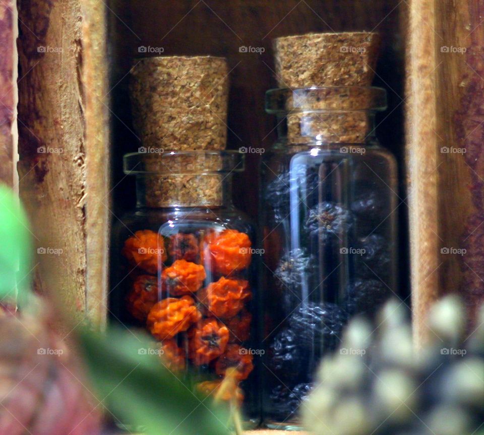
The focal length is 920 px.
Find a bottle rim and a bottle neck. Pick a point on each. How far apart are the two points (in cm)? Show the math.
Bottle rim: pixel (182, 162), depth ≈ 14.6 cm
Bottle neck: pixel (327, 126), depth ≈ 14.8 cm
Offset across the image ≈ 2.4 cm
Depth offset = 14.8 - 14.6 = 0.2 cm
Distance = sqrt(offset across the image^2 + depth offset^2) = sqrt(2.4^2 + 0.2^2) = 2.4 cm
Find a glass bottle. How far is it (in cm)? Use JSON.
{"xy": [320, 233], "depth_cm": 14.7}
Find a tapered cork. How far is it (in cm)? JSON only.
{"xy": [328, 72], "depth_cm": 14.7}
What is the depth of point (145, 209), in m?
0.149
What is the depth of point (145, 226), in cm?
14.7
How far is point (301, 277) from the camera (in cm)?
14.8
